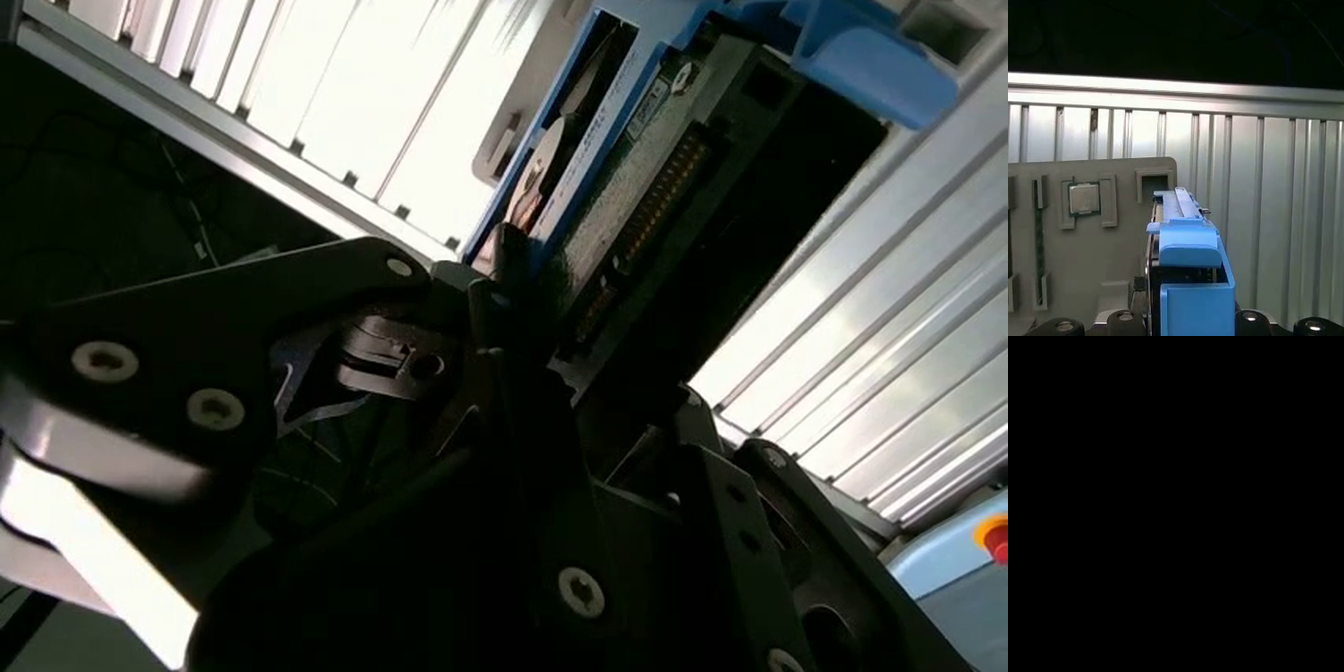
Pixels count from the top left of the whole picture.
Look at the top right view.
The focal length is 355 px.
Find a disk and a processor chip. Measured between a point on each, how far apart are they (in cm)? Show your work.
Disk: pixel (1189, 290), depth ≈ 10.7 cm
Processor chip: pixel (1083, 201), depth ≈ 39.5 cm
Offset in the image plane ≈ 9.7 cm
Depth offset = 39.5 - 10.7 = 28.8 cm
Straight-line distance = √(offset in the image plane² + depth offset²) = √(9.7² + 28.8²) = 30.4 cm
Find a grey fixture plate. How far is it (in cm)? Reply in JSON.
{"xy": [1081, 280], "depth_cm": 40.2}
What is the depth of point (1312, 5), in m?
1.280
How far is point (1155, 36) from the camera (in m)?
1.243
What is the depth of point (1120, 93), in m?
0.416
